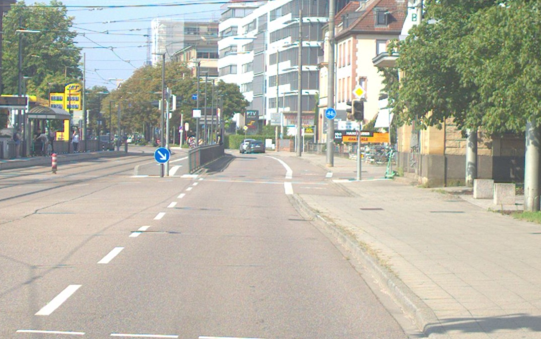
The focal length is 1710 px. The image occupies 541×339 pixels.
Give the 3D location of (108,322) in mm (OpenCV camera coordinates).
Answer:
(-1299, 1215, 13751)

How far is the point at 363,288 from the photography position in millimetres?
17991

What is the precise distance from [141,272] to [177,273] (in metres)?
0.82

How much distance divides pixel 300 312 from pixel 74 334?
2.87m

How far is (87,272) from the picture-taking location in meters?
18.7

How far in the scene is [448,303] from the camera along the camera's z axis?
50.0ft

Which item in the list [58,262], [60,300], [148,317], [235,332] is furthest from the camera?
[58,262]

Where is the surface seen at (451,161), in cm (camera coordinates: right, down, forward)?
(578, -26, 5474)

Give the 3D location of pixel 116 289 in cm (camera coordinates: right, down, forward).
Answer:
(-151, 116, 1684)

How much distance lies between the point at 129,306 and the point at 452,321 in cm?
298

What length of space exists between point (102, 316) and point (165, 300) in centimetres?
192

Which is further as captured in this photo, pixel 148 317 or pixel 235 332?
pixel 148 317

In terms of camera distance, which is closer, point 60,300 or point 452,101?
point 60,300

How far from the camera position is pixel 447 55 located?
4713 cm

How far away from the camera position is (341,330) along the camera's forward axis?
13.9 metres

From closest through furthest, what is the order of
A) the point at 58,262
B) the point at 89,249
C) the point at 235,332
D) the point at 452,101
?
the point at 235,332 < the point at 58,262 < the point at 89,249 < the point at 452,101

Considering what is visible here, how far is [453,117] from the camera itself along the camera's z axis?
4907 cm

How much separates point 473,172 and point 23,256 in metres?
34.9

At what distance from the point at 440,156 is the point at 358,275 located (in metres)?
37.1

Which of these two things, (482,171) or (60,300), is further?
(482,171)

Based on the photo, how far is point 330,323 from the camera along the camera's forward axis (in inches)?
561

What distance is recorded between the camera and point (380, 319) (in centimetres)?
1473

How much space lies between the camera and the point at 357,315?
49.5ft
